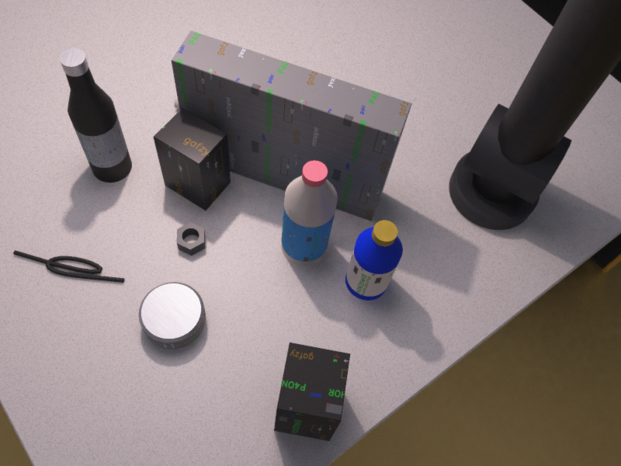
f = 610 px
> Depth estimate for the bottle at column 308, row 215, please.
76.5 cm
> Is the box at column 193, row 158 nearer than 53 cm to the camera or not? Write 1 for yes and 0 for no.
0
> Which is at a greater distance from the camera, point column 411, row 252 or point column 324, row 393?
Point column 411, row 252
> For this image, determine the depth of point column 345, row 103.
76.6 cm
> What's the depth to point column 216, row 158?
85.0 cm
